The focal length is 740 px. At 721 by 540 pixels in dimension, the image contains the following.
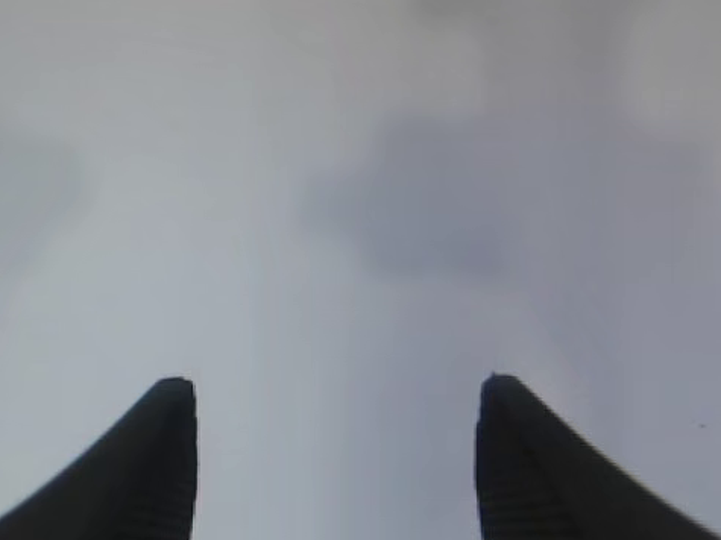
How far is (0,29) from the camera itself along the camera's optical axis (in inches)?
11.53

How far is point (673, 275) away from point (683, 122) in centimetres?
7.1

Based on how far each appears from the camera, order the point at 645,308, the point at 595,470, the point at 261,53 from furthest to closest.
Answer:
the point at 645,308
the point at 261,53
the point at 595,470

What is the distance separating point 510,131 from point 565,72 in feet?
0.13

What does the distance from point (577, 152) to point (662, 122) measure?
4.4 cm

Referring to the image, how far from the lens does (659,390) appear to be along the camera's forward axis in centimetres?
33.6

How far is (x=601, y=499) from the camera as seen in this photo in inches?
3.34

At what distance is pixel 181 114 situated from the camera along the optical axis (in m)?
0.30

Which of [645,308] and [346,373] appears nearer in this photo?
[346,373]

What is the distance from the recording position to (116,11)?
0.30 m

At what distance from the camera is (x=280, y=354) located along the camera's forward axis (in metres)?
0.31

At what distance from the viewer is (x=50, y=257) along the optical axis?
0.954 feet

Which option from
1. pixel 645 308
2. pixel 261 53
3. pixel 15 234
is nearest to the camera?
pixel 15 234

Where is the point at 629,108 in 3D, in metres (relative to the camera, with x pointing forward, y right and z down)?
(0.343, 0.121, -0.073)

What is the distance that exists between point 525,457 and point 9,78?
0.27 metres

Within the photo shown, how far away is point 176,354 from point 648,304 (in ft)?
0.67

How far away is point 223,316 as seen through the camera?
11.90 inches

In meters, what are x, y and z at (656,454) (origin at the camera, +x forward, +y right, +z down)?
(0.334, 0.127, 0.079)

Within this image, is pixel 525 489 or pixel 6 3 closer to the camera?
pixel 525 489

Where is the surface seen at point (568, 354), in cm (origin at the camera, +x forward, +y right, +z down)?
(32.9, 8.9, 3.6)

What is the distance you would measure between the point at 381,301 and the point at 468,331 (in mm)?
39

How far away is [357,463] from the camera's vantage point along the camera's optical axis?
12.16 inches
